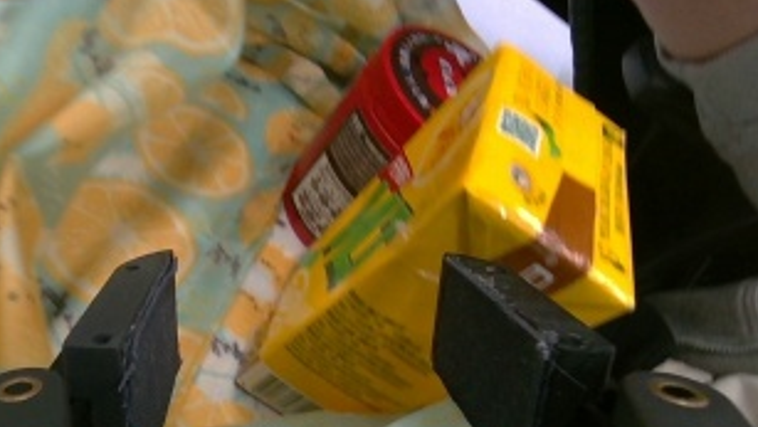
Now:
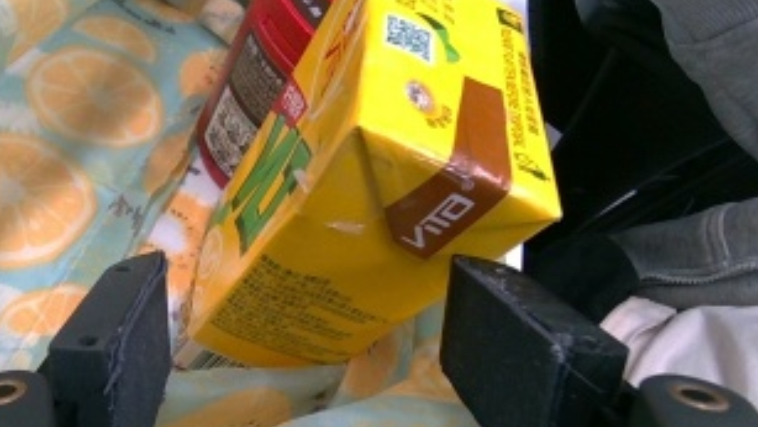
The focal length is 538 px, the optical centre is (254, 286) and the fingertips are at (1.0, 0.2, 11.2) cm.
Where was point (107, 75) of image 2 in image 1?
[203, 129]
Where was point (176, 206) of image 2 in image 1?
[265, 256]
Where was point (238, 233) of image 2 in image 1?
[326, 275]
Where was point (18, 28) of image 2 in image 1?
[148, 114]
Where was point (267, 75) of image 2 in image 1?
[370, 151]
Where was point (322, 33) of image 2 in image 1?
[438, 117]
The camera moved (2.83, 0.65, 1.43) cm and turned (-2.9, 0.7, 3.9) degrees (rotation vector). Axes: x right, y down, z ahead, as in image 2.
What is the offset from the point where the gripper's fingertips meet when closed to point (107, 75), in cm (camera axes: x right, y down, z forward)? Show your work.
In image 1: (203, 129)
Lens distortion: small
Without the rotation = (203, 129) rotated by (2.9, -0.7, -3.9) degrees = (184, 103)
Disparity in x = 184 - 107 = 77 px
Pixels from centre = 184 - 254 = -70 px
Depth = (focal length * move right - pixels from centre * move ahead) / disparity = (538 * 2.83 - (-70) * 1.43) / 77 = (1522.54 - (-100.1)) / 77 = 1622.64 / 77 = 21.1 cm
Right of the camera = (x - centre x) * depth / focal length = (107 - 254) * 21.1 / 538 = -5.8 cm
Down from the camera = (y - centre y) * depth / focal length = (75 - 286) * 21.1 / 538 = -8.3 cm
Offset = (right, down, depth) - fingertips = (-5.8, -8.3, 21.1) - (1.0, 0.2, 11.2) = (-6.8, -8.5, 9.9) cm
If I closed now, would that point be between the fingertips? no
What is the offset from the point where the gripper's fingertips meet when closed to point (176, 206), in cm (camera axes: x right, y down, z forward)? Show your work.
In image 1: (265, 256)
Lens distortion: small
Without the rotation = (265, 256) rotated by (2.9, -0.7, -3.9) degrees = (255, 228)
Disparity in x = 255 - 176 = 79 px
Pixels from centre = 255 - 254 = 1 px
Depth = (focal length * move right - pixels from centre * move ahead) / disparity = (538 * 2.83 - 1 * 1.43) / 79 = (1522.54 - 1.43) / 79 = 1521.11 / 79 = 19.3 cm
Right of the camera = (x - centre x) * depth / focal length = (176 - 254) * 19.3 / 538 = -2.8 cm
Down from the camera = (y - centre y) * depth / focal length = (206 - 286) * 19.3 / 538 = -2.9 cm
Offset = (right, down, depth) - fingertips = (-2.8, -2.9, 19.3) - (1.0, 0.2, 11.2) = (-3.8, -3.1, 8.1) cm
If I closed now, would that point be between the fingertips? no
